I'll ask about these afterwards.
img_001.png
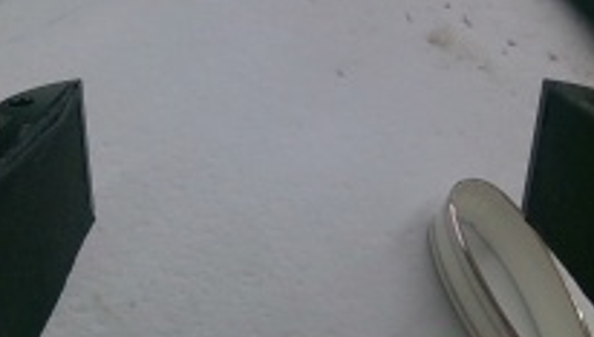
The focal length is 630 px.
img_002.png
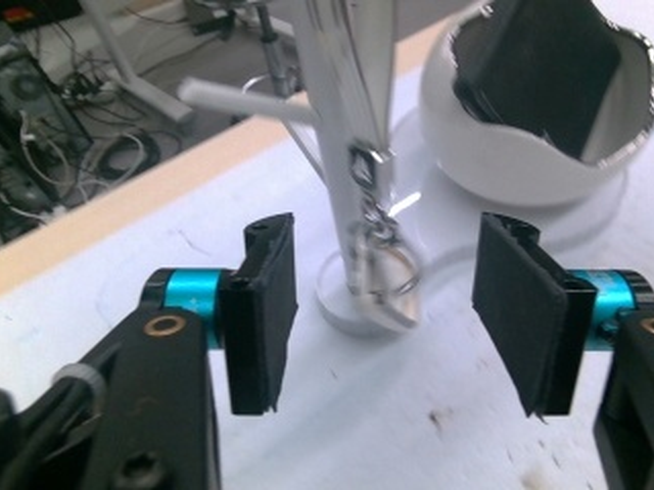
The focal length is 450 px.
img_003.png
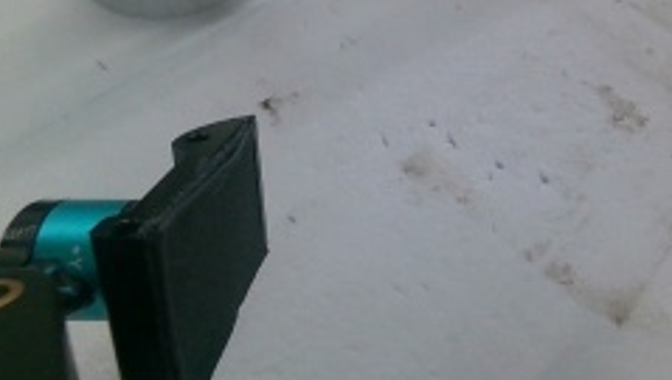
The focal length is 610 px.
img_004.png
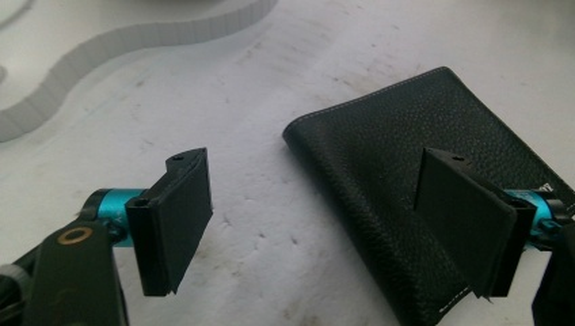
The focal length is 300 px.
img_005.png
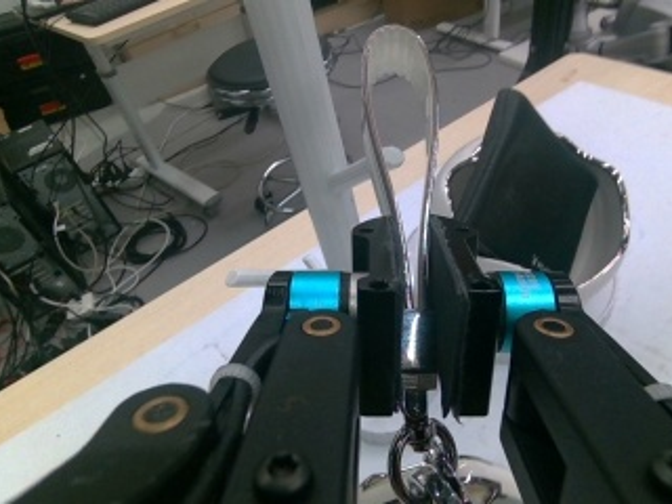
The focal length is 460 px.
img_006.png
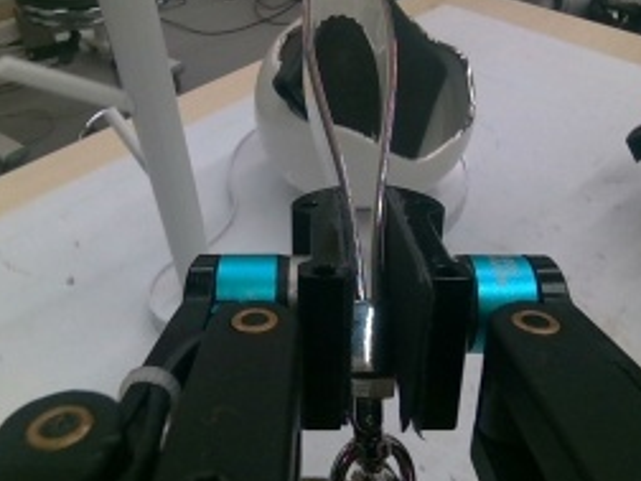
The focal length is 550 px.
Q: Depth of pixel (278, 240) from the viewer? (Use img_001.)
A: Depth: 16.1cm.
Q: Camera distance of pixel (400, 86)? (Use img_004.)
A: 16.0cm or so.
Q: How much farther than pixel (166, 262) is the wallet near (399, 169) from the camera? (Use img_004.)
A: by 6.2cm
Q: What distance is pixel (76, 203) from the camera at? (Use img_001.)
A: 9.4cm, roughly.
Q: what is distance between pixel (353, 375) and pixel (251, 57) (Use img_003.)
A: Estimated: 11.3cm.
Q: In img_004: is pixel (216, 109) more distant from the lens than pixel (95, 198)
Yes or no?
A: yes
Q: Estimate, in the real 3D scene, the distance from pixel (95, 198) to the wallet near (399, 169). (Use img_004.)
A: Approximately 11.6cm.
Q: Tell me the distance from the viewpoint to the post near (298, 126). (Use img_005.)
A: Depth: 16.3cm.
